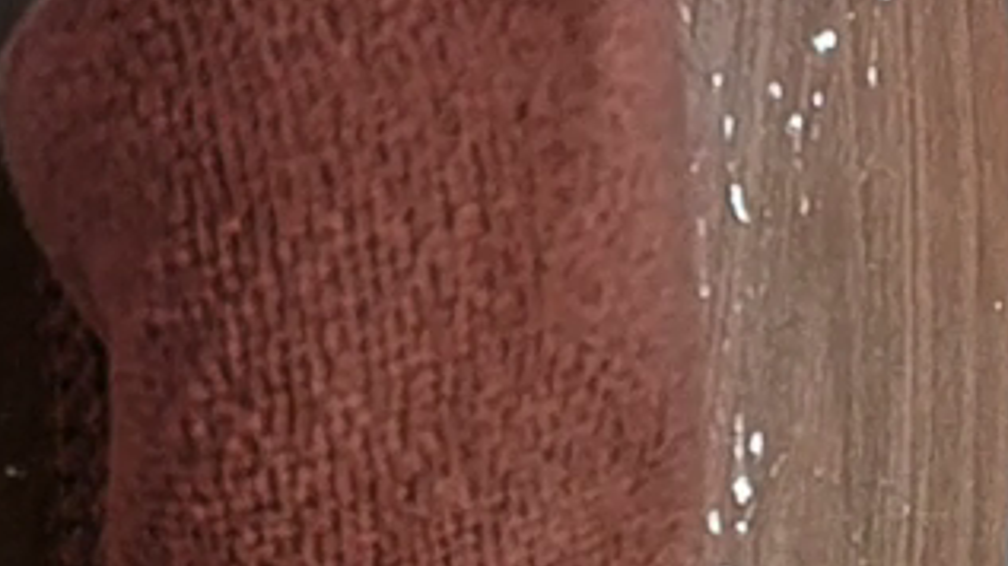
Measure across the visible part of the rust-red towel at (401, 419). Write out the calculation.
True size ≈ 4.2 cm
Edges: (109, 439), (696, 400)
Size in the image = √((696 − 109)² + (439 − 400)²) = 588 px
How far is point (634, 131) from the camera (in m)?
0.07
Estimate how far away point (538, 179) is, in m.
0.07
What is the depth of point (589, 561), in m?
0.07
